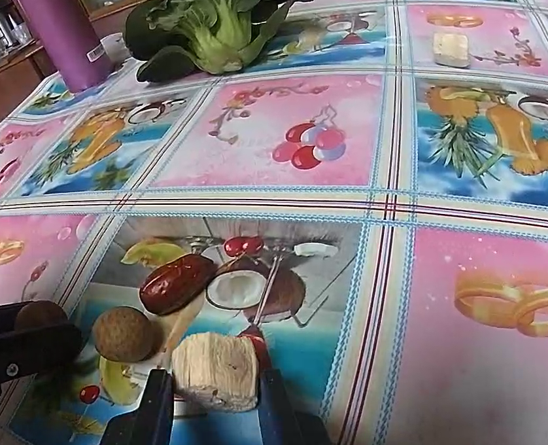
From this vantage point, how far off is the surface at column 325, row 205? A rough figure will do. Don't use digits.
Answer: eighteen centimetres
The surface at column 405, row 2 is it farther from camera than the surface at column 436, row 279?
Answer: yes
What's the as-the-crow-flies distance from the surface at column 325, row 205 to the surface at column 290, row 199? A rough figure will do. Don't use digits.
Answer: two centimetres
